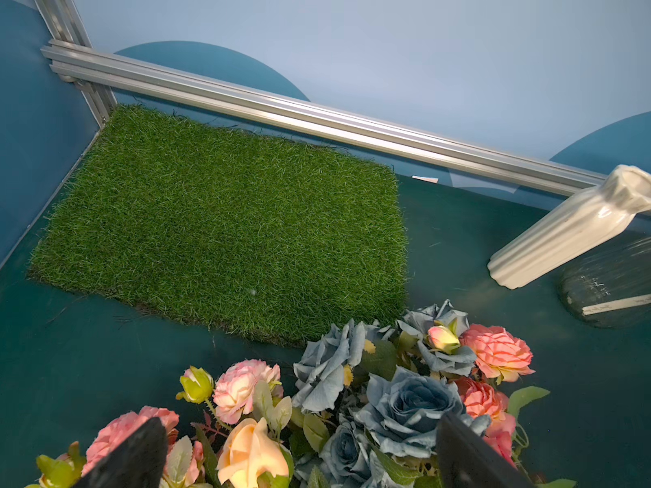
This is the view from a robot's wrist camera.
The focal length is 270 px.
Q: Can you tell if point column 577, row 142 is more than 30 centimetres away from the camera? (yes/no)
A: yes
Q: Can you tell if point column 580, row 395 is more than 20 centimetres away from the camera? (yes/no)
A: yes
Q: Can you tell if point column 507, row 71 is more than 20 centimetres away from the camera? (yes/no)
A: yes
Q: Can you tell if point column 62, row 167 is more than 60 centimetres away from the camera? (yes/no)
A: no
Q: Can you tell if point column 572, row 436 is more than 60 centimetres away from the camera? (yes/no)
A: no
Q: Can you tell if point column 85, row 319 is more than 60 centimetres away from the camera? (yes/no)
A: no
